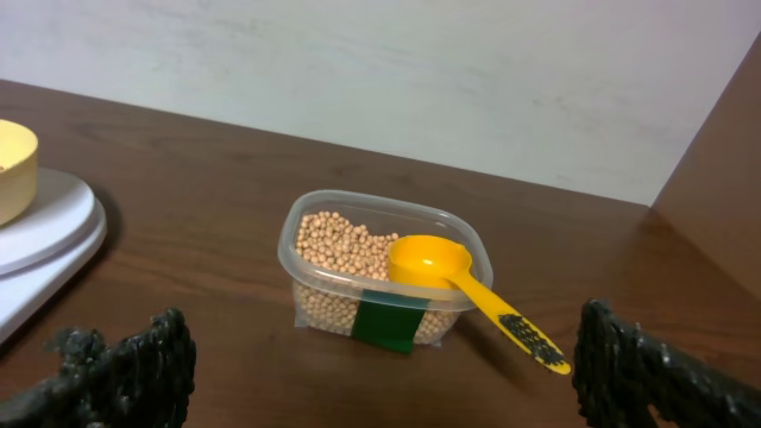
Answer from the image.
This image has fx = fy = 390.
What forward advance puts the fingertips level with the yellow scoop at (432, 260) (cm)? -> The yellow scoop at (432, 260) is 18.0 cm ahead.
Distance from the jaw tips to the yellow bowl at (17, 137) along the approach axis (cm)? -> About 21.6 cm, forward only.
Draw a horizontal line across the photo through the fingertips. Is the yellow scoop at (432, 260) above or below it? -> In the photo, the yellow scoop at (432, 260) is above the fingertips.
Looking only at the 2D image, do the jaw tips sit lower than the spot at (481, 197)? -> Yes.
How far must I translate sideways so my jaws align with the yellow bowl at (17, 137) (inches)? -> Best guess: 10.9 in left.
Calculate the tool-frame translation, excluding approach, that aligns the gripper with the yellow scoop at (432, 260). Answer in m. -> The gripper should go 0.041 m right and 0.084 m down.
